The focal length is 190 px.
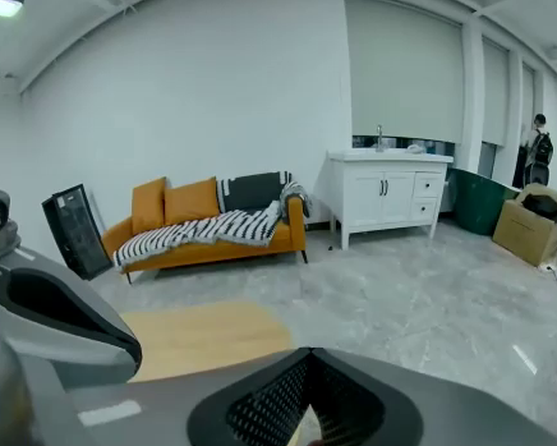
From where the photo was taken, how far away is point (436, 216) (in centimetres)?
149.8

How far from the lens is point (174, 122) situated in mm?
1745

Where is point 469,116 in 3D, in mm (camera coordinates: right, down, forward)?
(2194, -1428, 1585)

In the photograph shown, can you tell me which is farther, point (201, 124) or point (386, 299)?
point (201, 124)

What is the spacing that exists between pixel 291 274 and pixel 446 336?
109.2cm

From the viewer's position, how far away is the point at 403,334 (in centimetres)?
75.2

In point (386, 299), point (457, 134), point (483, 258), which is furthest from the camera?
point (457, 134)

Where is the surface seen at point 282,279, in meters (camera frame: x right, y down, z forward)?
(0.026, 0.409, 1.383)

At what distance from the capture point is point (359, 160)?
4.480 feet

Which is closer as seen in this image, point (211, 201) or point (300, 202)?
point (300, 202)

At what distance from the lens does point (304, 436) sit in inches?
17.57

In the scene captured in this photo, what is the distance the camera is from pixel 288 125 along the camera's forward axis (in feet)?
5.738

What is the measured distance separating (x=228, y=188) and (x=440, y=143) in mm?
2555

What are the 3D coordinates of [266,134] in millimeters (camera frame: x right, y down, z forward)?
(-125, -813, 1782)

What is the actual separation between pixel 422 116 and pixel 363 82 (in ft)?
2.545

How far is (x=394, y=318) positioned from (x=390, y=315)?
3.5 cm

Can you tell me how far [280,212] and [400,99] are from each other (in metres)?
1.791

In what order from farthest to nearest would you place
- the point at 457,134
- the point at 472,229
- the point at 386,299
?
the point at 457,134
the point at 472,229
the point at 386,299

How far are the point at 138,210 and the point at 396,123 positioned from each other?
2751 millimetres

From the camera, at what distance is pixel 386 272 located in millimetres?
1232

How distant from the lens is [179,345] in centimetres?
44.5

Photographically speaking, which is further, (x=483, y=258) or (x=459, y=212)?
(x=459, y=212)

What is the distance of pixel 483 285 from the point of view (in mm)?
865
